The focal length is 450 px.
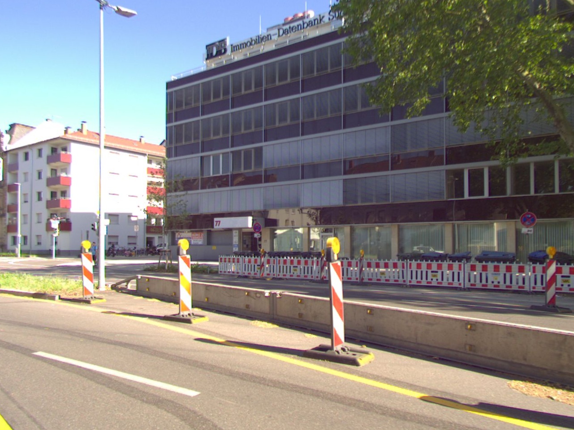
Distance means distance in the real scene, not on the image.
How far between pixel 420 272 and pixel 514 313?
26.5 feet

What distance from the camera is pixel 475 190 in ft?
108

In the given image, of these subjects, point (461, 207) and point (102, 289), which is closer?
point (102, 289)

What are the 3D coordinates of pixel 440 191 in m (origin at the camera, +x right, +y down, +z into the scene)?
(9.64, -1.42, 28.11)

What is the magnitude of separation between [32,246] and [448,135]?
5291 centimetres

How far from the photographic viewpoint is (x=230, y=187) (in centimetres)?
3857

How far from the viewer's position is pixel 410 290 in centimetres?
1683

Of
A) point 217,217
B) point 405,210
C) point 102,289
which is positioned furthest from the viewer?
point 217,217

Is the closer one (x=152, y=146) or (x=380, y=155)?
(x=380, y=155)

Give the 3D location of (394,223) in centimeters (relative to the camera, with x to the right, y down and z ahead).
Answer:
(721, 53, 2998)

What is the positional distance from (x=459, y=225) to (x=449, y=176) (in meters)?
3.09

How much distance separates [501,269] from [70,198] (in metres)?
52.7

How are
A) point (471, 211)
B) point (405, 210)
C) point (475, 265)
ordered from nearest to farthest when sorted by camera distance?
point (475, 265) → point (471, 211) → point (405, 210)

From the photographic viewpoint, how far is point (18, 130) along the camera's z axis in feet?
218

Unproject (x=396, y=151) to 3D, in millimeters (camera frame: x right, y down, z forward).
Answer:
(7322, -4085, 30026)

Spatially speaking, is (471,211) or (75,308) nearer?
(75,308)

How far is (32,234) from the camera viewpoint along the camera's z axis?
5794 centimetres

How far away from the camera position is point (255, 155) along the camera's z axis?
3916 cm

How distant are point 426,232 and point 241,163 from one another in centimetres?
1634

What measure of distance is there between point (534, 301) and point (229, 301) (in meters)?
9.39

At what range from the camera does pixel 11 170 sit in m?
62.1

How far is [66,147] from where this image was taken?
56580 millimetres

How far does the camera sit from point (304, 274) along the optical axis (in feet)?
67.7
